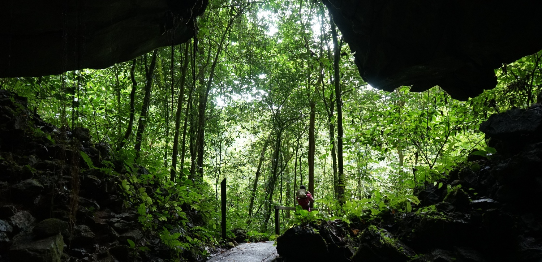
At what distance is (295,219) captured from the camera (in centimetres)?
647

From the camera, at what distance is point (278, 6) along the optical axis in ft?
34.7

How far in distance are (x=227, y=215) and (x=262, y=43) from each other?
723 cm

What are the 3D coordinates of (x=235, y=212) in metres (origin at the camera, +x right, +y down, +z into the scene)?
(-1.63, 3.69, 12.91)

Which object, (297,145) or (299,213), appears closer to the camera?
(299,213)

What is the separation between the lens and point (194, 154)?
1080 centimetres

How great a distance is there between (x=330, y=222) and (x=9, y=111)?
21.9ft

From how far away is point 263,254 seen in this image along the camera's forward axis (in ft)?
22.1

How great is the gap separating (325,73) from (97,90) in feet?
27.3

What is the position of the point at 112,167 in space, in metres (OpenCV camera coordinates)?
(-3.38, 0.77, 6.08)

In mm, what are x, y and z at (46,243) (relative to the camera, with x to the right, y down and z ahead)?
(-2816, 1412, 3586)

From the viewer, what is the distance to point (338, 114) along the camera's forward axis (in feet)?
27.7

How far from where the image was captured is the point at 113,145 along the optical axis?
7062 mm

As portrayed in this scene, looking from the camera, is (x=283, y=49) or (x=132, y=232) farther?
(x=283, y=49)

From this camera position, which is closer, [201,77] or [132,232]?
[132,232]

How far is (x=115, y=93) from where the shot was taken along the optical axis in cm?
785

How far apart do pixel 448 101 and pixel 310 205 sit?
6870 millimetres

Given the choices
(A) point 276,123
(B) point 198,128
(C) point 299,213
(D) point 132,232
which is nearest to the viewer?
(D) point 132,232

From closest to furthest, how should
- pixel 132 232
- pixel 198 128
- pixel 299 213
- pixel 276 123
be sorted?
pixel 132 232, pixel 299 213, pixel 198 128, pixel 276 123

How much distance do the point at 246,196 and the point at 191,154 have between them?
8776 millimetres

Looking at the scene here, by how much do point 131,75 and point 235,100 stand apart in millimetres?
7004

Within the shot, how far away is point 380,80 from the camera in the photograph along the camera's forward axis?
605 centimetres

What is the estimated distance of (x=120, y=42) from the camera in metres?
5.40
